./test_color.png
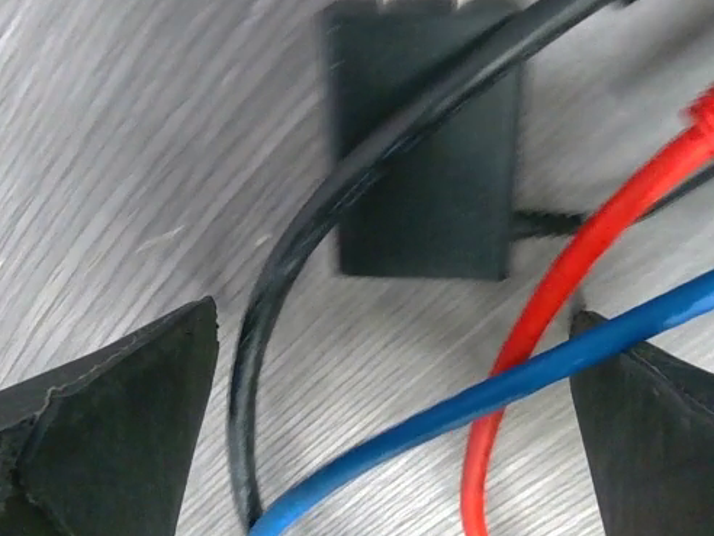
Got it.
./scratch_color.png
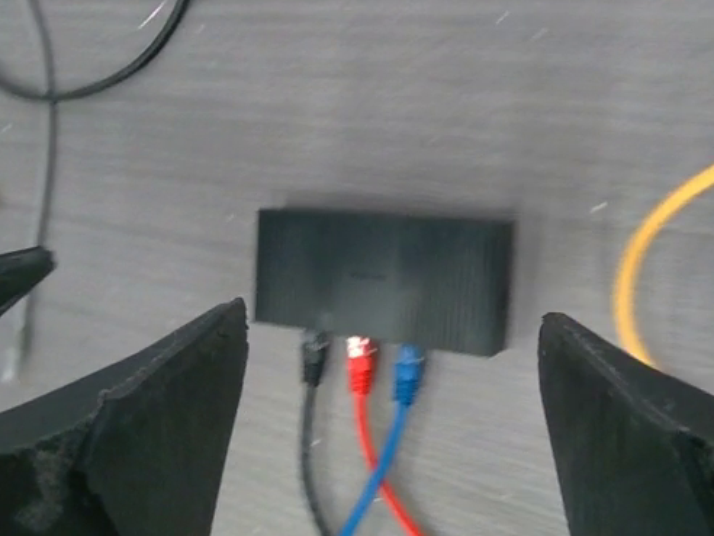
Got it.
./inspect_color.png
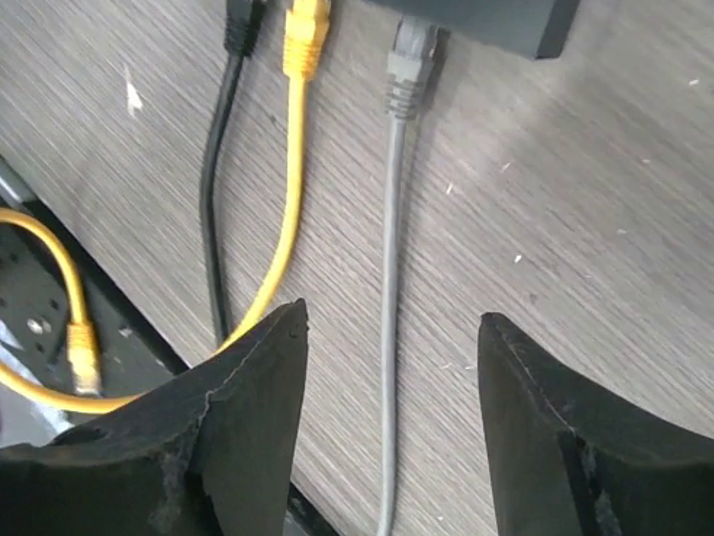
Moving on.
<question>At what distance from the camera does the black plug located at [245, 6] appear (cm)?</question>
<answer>23.2 cm</answer>
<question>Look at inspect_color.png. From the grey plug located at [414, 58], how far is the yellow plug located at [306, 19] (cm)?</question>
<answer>4.5 cm</answer>
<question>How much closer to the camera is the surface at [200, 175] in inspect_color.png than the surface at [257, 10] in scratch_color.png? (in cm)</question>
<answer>9.7 cm</answer>
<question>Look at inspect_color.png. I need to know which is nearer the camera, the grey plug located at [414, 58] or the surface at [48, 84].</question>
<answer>the grey plug located at [414, 58]</answer>
